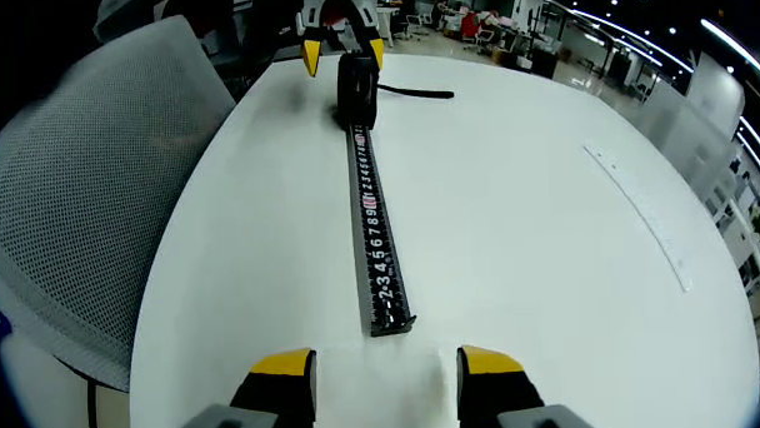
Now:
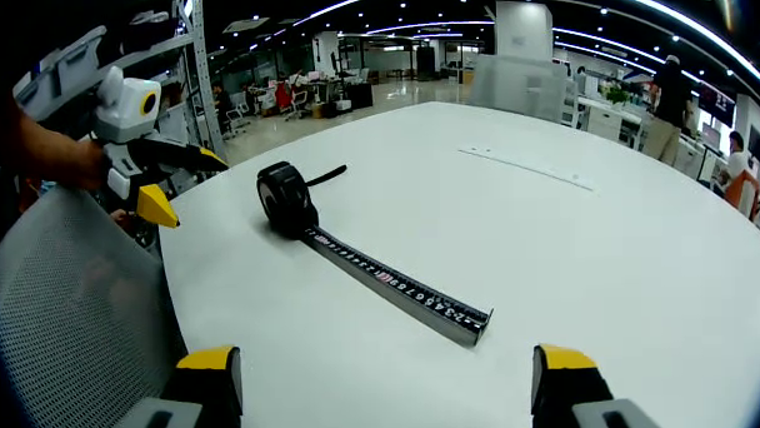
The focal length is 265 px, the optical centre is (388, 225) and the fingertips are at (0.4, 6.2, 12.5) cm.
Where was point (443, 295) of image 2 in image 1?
[395, 260]
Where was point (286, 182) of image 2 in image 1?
[364, 71]
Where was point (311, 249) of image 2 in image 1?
[345, 144]
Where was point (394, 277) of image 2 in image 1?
[377, 207]
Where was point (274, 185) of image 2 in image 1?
[347, 69]
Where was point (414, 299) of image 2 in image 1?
[368, 243]
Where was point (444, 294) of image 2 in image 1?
[397, 260]
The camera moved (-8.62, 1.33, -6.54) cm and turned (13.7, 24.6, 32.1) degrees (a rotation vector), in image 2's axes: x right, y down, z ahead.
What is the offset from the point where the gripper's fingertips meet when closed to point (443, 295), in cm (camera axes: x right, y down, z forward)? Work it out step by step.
Same point in image 1: (395, 260)
Lens distortion: small
Without the rotation = (395, 260) rotated by (-13.7, -24.6, -32.1) degrees = (318, 354)
Shift in x = 318 - 443 = -125 px
Pixels from centre = 318 - 388 = -70 px
Depth = (focal length * move right - pixels from centre * move ahead) / shift = (265 * (-8.62) - (-70) * (-6.54)) / (-125) = (-2284.3 - 457.8) / (-125) = -2742.1 / (-125) = 21.9 cm
Right of the camera ~ 4.7 cm
Down from the camera ~ 6.1 cm
Offset = (right, down, depth) - fingertips = (4.7, 6.1, 21.9) - (0.4, 6.2, 12.5) = (4.3, -0.1, 9.4) cm
Between the fingers? no
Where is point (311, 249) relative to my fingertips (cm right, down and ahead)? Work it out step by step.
Same point in image 1: (345, 144)
Lens distortion: small
Without the rotation = (345, 144) rotated by (-13.7, -24.6, -32.1) degrees = (193, 274)
Shift in x = 193 - 311 = -118 px
Pixels from centre = 193 - 388 = -195 px
Depth = (focal length * move right - pixels from centre * move ahead) / shift = (265 * (-8.62) - (-195) * (-6.54)) / (-118) = (-2284.3 - 1275.3) / (-118) = -3559.6 / (-118) = 30.2 cm
Right of the camera ~ -9.0 cm
Down from the camera ~ 2.9 cm
Offset = (right, down, depth) - fingertips = (-9.0, 2.9, 30.2) - (0.4, 6.2, 12.5) = (-9.4, -3.3, 17.7) cm
Between the fingers? no
